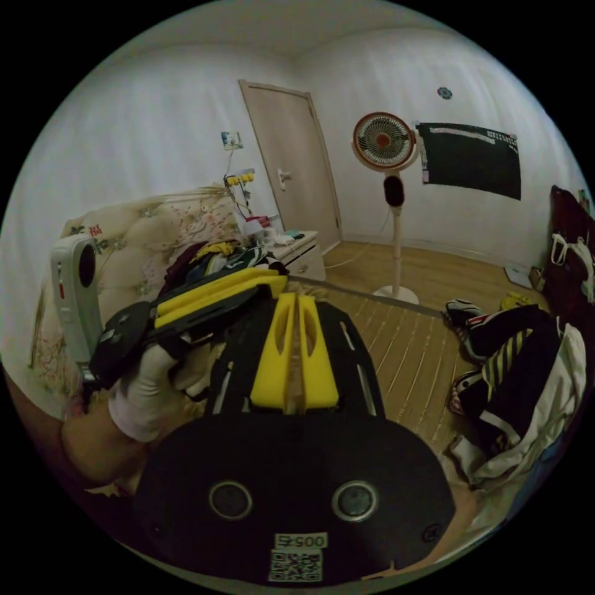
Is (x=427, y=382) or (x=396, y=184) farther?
(x=396, y=184)

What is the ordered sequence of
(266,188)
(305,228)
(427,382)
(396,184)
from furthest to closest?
1. (305,228)
2. (266,188)
3. (396,184)
4. (427,382)

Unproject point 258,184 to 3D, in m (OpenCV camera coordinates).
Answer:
(-0.444, -1.259, 1.622)

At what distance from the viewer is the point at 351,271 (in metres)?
2.162

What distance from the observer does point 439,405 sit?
0.351m

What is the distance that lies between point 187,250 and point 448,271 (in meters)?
2.708

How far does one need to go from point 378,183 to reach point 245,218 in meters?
1.960

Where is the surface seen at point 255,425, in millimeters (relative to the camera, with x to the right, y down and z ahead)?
(-14, 40, 46)

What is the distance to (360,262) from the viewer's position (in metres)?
2.298

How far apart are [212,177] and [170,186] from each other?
40.9cm

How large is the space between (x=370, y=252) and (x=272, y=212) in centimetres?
156.8

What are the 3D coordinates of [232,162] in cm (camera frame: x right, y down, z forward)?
(-67.1, -136.6, 133.4)

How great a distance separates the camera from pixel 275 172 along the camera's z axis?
171.0 centimetres

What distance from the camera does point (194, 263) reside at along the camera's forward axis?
2.999ft

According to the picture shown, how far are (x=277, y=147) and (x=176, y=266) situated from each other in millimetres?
1833

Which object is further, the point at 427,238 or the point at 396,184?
the point at 427,238

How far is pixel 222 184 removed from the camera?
1348 millimetres

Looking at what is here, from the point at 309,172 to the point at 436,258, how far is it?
216.7 cm

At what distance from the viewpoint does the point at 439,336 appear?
52.7cm

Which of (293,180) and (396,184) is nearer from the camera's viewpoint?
(396,184)

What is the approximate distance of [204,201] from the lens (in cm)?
121.9

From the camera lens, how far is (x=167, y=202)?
1003mm

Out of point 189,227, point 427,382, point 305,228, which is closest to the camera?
point 427,382
